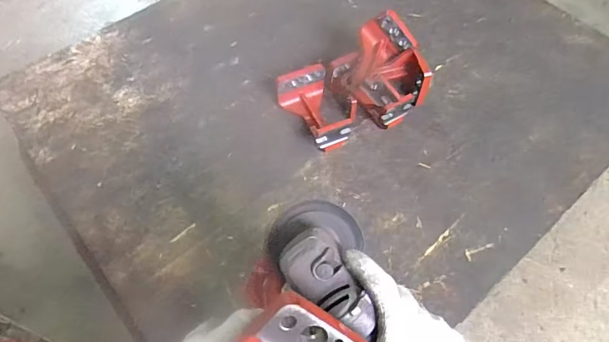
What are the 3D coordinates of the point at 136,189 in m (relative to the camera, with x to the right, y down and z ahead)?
(-0.315, 0.035, 0.803)

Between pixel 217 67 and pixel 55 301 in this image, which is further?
pixel 217 67

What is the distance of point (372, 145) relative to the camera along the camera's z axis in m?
0.867

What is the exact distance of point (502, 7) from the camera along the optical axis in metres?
1.107

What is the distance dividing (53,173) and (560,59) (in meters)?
1.145

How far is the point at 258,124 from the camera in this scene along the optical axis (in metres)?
0.893

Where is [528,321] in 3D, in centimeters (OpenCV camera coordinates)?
(42.1, 28.4, 80.3)

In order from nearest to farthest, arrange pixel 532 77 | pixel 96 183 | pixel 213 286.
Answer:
pixel 213 286 → pixel 96 183 → pixel 532 77

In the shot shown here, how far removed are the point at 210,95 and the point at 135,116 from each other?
0.527ft

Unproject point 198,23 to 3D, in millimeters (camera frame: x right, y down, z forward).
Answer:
(-254, -352, 1020)

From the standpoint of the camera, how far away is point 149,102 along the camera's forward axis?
3.003 feet

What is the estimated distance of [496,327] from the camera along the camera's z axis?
79.7 cm

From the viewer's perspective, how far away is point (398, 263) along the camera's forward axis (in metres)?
0.741

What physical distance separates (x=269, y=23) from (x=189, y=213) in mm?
516

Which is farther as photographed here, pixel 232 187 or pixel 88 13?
pixel 88 13

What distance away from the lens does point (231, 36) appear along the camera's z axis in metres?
1.004

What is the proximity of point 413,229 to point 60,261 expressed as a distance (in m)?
0.686

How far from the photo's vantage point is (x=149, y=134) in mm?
870

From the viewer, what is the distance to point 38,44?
1.170 meters

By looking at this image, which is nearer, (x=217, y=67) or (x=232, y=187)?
(x=232, y=187)

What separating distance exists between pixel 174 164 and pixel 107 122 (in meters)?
0.180

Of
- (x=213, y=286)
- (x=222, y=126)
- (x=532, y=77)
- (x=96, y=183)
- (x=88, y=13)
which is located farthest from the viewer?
(x=88, y=13)

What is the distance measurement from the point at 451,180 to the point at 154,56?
0.708 meters
